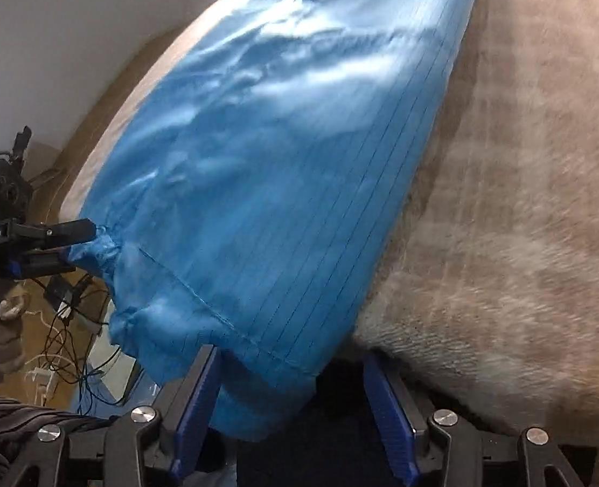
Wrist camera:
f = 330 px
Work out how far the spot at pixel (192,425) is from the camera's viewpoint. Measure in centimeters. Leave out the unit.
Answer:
8.1
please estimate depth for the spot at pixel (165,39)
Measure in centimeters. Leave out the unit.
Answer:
196.8
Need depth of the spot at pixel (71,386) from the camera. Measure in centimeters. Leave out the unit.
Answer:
71.9
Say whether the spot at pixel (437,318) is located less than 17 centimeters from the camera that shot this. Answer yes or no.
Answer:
Yes
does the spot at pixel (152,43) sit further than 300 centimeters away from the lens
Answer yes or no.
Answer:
No
